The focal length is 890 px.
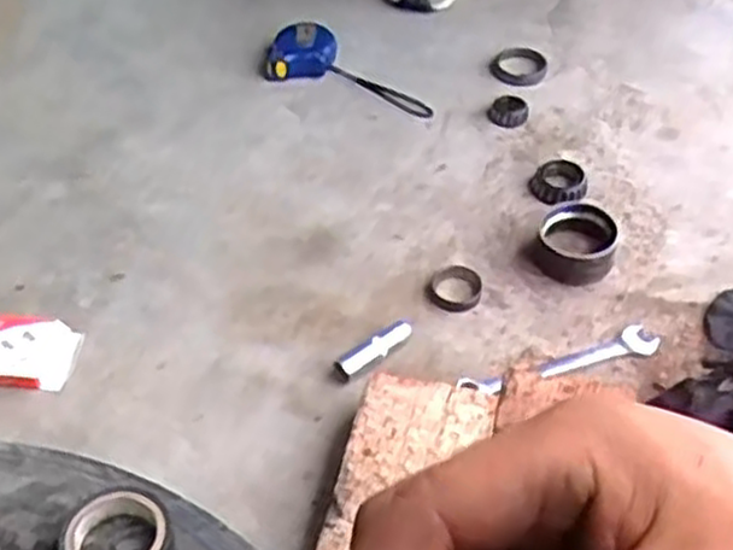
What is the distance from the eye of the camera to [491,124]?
38.64 inches

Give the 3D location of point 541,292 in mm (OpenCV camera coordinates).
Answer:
(166, 17, 848)

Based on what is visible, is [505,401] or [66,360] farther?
[66,360]

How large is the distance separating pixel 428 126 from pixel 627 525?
0.79 meters

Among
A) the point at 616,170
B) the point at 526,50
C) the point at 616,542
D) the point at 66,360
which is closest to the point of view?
the point at 616,542

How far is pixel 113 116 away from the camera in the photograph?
102.8 centimetres

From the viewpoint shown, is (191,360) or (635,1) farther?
(635,1)

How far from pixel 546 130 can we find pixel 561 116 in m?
0.04

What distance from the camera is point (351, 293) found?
0.85m

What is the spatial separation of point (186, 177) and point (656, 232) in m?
0.50

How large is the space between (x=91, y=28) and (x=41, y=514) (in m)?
0.85

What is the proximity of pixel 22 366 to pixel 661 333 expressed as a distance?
58.9 centimetres

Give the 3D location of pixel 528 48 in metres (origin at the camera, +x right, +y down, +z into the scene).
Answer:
(0.200, -0.280, 1.108)

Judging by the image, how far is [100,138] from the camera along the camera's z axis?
1019mm

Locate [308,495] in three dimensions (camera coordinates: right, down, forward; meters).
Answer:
(-0.047, 0.175, 0.706)

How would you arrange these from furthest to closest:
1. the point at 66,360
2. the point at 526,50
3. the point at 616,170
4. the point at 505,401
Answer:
1. the point at 526,50
2. the point at 616,170
3. the point at 66,360
4. the point at 505,401

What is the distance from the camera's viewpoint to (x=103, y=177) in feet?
3.23

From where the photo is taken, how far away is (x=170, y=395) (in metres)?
0.74

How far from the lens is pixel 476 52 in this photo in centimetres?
108.5

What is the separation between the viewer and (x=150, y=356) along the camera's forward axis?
0.79 metres

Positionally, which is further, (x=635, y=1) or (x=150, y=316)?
(x=635, y=1)

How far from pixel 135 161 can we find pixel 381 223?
0.992 feet

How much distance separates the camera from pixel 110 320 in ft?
2.77
